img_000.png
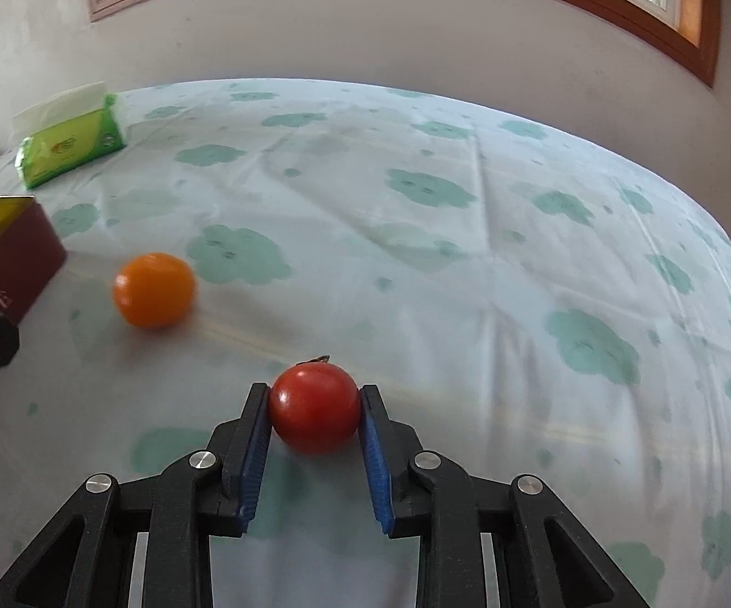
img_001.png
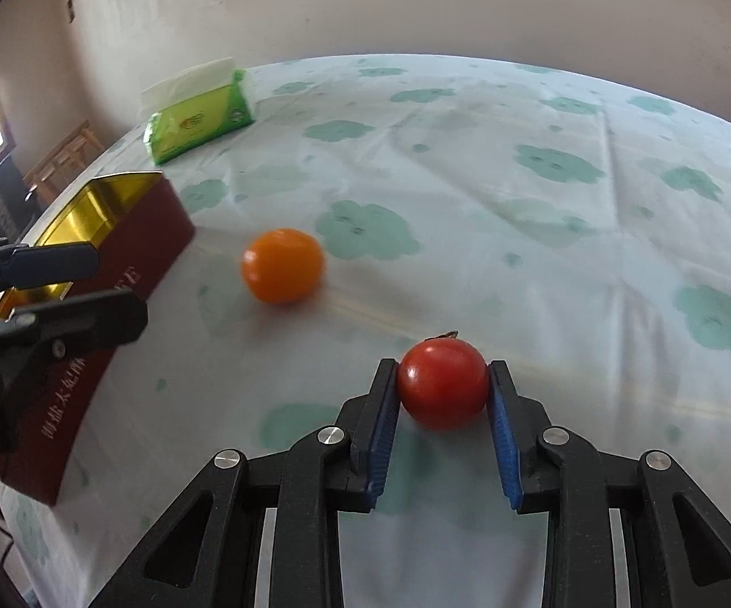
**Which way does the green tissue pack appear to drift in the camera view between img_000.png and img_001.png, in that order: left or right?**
right

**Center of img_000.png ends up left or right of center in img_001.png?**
right

